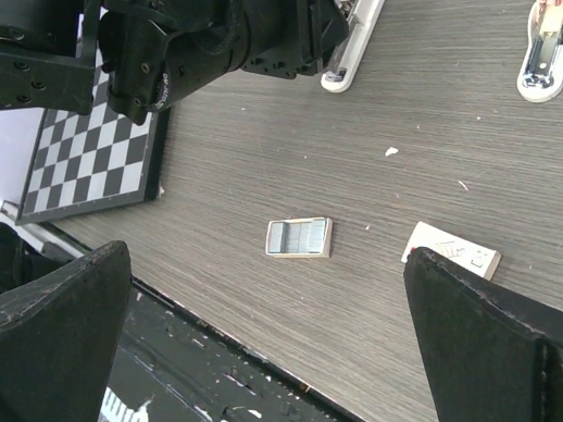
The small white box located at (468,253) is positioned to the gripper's right.
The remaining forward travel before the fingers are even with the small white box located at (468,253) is 8.1 centimetres.
